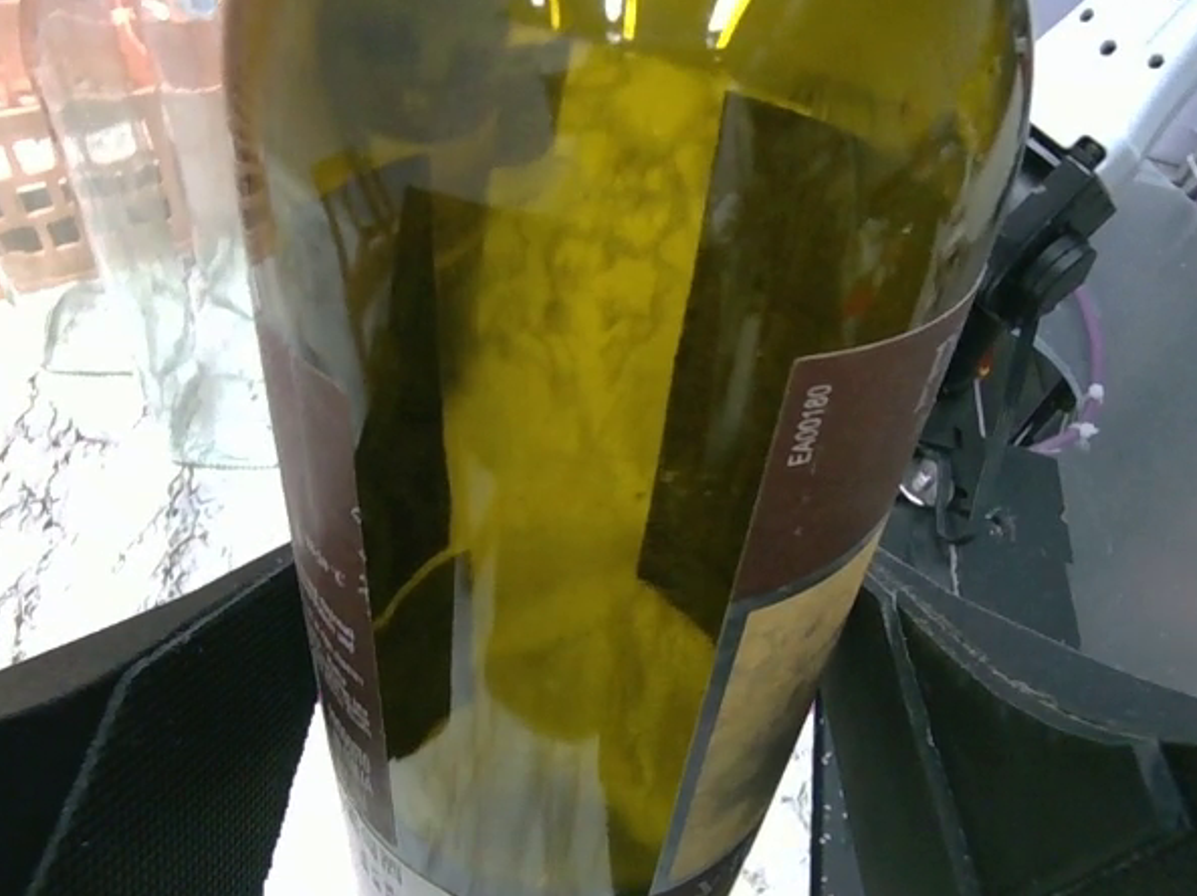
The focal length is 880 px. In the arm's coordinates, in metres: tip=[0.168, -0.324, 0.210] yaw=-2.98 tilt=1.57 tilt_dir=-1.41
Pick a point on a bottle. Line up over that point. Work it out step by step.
Bottle: at (626, 164)
Spot straight below the gripper: (495, 854)
Offset right in the picture ≈ -0.007 m, ignoring height (the point only appears right of the landing spot because of the viewpoint)
Offset up in the picture ≈ -0.027 m, ignoring height (the point only appears above the landing spot because of the viewpoint)
Picture right, in the arm's axes = (cos(yaw), sin(yaw)) = (cos(-2.98), sin(-2.98)) = (-0.987, -0.161)
Picture up, in the arm's axes = (-sin(yaw), cos(yaw)) = (0.161, -0.987)
Move = offset right · picture right + offset up · picture up = -0.007 · (-0.987, -0.161) + (-0.027) · (0.161, -0.987) = (0.003, 0.028) m
Goal = tip + move = (0.168, -0.324) + (0.003, 0.028) = (0.171, -0.296) m
Distance to move = √(0.003² + 0.028²) = 0.028 m
Lined up to begin with (within 0.02 m)? 0.028 ≥ 0.02, so no
